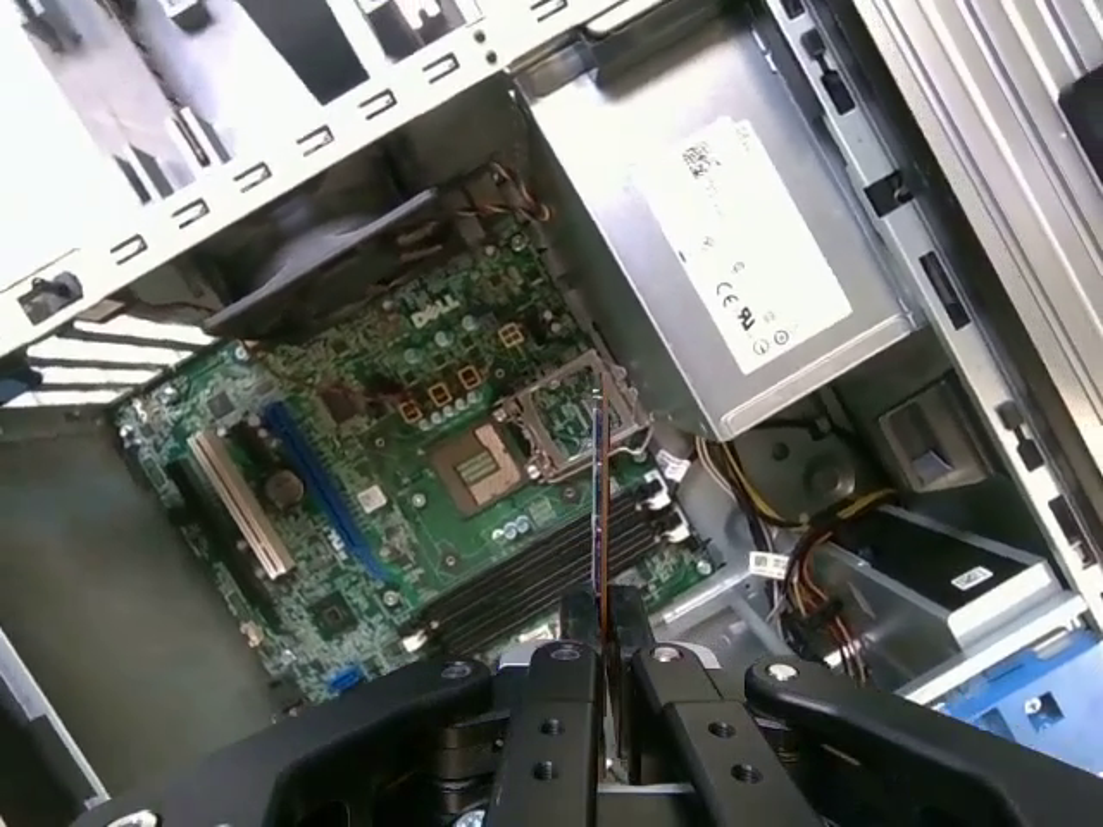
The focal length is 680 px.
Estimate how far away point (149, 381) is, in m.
0.358
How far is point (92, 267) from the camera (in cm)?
20.6
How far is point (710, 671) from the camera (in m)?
0.113
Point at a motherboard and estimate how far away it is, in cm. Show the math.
Location: (373, 483)
Endpoints: (212, 578), (629, 388)
Size in pixels = √((629 − 212)² + (578 − 388)²) = 458 px
Real size ≈ 24.8 cm
Depth = focal length × real size ÷ size in pixels = 680 × 24.8 ÷ 458 = 36.8 cm
